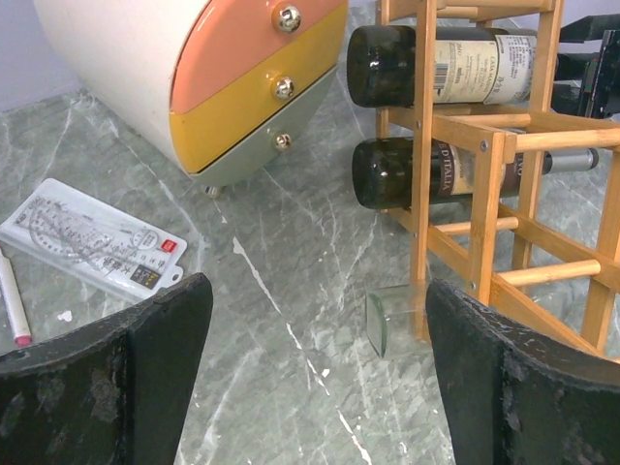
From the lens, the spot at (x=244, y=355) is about 16 inches away.
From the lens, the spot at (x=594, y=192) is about 22 inches away.
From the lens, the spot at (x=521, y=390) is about 3 inches away.
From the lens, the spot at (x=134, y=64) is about 13 inches away.
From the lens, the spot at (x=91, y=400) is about 3 inches away.
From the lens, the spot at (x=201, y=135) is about 14 inches away.
